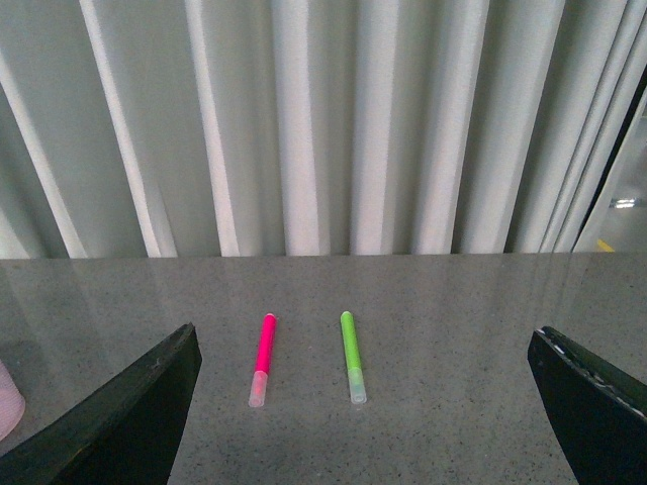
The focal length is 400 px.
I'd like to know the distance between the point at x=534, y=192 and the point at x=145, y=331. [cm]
Approximately 60.6 centimetres
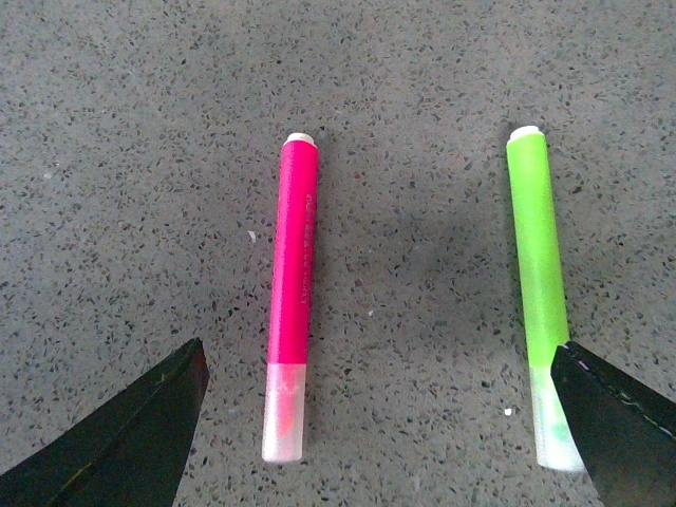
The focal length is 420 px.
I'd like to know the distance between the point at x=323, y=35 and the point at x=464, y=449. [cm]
Approximately 19.6 centimetres
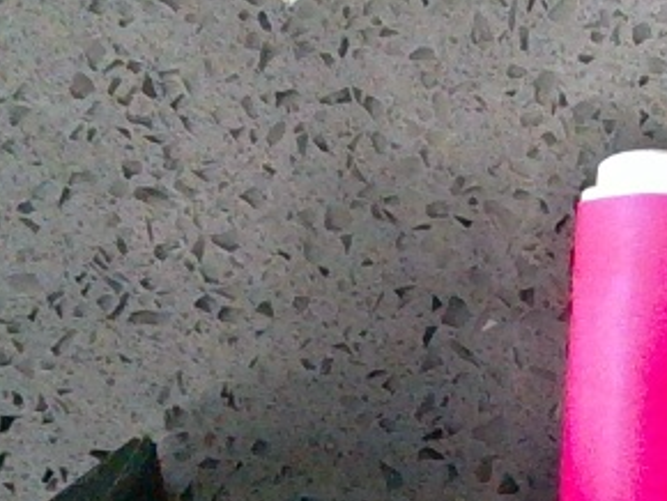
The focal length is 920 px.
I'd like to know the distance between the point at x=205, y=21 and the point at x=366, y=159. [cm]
Approximately 2.7 centimetres
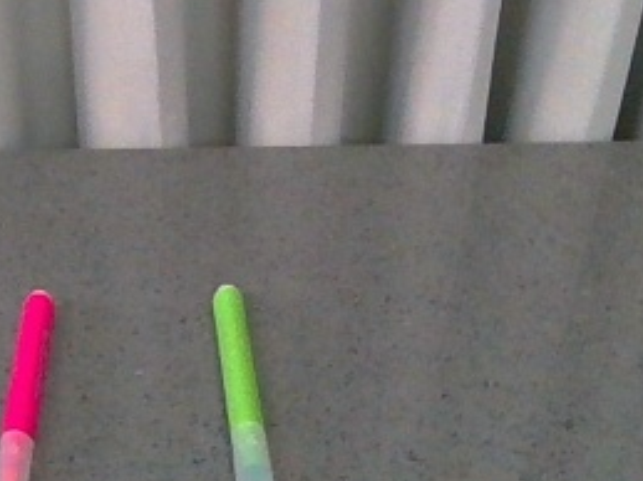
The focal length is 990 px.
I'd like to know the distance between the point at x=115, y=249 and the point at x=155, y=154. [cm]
Approximately 11.2 centimetres
